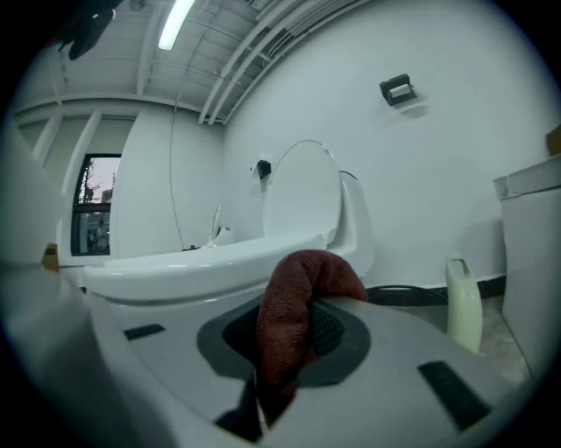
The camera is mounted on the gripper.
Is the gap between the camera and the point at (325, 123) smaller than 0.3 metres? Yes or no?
no
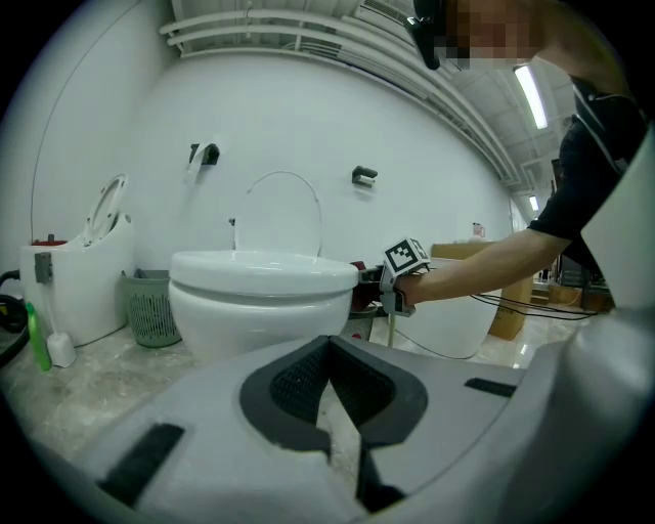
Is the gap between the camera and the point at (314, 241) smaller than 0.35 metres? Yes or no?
no
